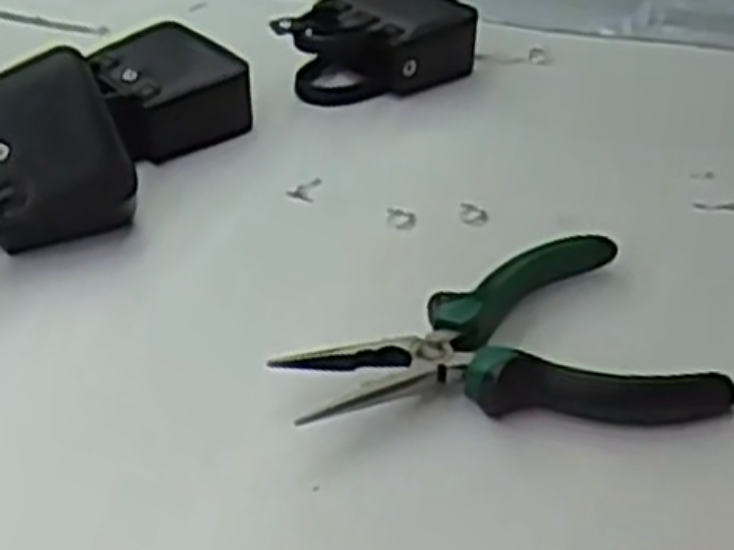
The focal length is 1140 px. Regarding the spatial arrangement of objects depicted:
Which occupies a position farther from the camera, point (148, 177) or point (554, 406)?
point (148, 177)

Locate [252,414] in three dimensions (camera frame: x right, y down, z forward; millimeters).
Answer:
(-41, 50, 406)

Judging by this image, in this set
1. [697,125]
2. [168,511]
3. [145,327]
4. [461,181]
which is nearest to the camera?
[168,511]

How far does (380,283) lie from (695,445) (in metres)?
0.152

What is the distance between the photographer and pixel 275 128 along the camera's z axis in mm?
560

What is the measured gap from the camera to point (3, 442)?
1.296ft

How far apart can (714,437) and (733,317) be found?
8.8 centimetres

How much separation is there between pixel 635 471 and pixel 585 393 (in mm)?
31

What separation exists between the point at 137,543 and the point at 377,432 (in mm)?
90

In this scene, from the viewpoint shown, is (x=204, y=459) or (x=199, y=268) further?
(x=199, y=268)

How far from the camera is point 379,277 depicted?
0.498 metres

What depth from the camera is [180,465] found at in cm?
38.7

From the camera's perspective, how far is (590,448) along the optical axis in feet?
1.325

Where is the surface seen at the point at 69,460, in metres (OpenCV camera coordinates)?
(-0.103, 0.064, 0.387)

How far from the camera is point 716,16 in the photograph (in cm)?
67.4

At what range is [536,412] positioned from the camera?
40.6 cm

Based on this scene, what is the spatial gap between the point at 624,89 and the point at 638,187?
94 millimetres

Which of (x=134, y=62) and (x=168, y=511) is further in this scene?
(x=134, y=62)

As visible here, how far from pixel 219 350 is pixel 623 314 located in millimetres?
166

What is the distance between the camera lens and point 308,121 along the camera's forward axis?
569 mm

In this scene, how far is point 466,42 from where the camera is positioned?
612 mm

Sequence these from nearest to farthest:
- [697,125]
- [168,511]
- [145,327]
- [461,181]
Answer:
[168,511], [145,327], [461,181], [697,125]

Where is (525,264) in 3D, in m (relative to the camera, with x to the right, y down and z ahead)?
(0.063, -0.004, 0.460)
